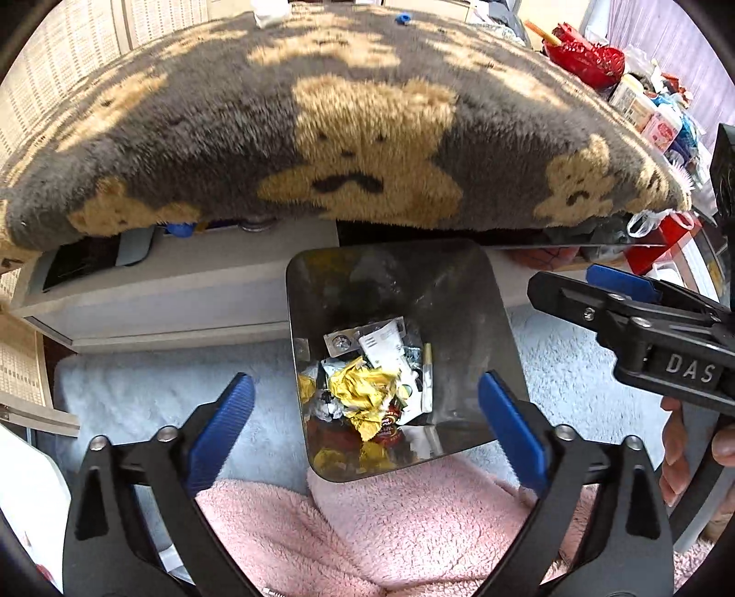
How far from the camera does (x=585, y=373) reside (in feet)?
1.57

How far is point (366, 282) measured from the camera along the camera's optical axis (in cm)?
31.8

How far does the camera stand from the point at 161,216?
5.17 inches

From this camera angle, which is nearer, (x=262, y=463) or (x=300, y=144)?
(x=300, y=144)

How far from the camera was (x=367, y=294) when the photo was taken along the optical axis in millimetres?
343

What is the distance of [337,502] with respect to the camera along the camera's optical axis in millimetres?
246

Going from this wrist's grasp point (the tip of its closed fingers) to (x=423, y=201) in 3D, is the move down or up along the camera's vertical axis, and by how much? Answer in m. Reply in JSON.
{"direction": "up", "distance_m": 0.096}

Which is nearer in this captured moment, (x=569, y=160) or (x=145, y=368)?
(x=569, y=160)

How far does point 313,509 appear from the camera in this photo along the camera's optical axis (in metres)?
0.26

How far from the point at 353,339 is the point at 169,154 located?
0.997 ft

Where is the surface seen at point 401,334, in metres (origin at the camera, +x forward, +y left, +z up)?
(0.364, -0.043, -0.050)

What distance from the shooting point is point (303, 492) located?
34.9 cm

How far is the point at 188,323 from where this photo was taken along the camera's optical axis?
1.117 ft

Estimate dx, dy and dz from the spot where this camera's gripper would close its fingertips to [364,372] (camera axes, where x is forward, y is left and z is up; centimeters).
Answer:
(18.0, 0.4, -5.1)

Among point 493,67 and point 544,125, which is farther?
point 493,67

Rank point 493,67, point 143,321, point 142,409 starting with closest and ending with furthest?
1. point 493,67
2. point 143,321
3. point 142,409

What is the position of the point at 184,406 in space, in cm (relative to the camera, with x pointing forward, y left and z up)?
(37.0, 30.5, -18.3)

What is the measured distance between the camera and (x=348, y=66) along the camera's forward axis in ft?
0.38

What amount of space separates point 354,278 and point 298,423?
9.83 inches

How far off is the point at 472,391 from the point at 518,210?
208 millimetres

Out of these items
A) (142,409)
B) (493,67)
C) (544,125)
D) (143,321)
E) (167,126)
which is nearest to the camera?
(167,126)

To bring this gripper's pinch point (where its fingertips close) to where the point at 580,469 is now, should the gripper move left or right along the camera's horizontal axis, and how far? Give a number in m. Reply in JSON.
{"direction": "right", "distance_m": 0.054}

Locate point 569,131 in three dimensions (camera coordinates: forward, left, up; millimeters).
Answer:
(132, -137, 113)

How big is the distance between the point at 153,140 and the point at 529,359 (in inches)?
23.76

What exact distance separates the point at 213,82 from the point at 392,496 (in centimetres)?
35.7

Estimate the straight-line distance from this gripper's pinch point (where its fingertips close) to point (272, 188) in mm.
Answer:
106

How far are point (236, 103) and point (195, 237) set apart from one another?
0.19 m
